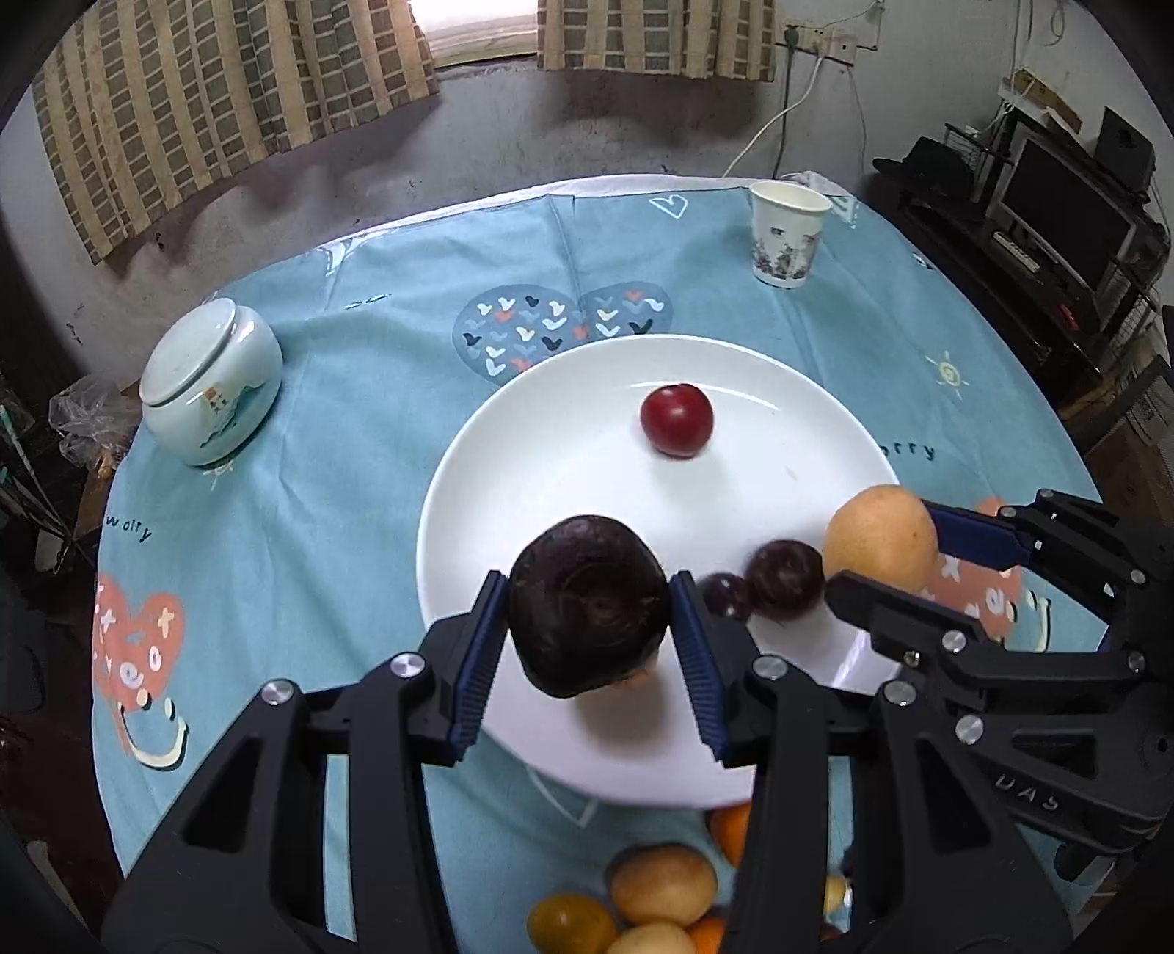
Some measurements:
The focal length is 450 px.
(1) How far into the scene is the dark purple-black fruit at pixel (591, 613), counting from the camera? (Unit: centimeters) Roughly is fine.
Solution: Roughly 11 centimeters.
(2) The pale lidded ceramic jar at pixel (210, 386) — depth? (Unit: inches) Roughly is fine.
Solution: Estimated at 9 inches.
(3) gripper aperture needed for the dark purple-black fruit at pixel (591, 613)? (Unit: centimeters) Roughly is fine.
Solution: Best guess: 4 centimeters.
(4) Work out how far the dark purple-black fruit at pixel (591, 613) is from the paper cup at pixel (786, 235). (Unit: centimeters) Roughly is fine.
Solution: Roughly 34 centimeters in a straight line.
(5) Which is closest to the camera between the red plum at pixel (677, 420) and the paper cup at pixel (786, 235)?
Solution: the red plum
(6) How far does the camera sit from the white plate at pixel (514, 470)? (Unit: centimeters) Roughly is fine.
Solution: 24 centimeters, roughly.
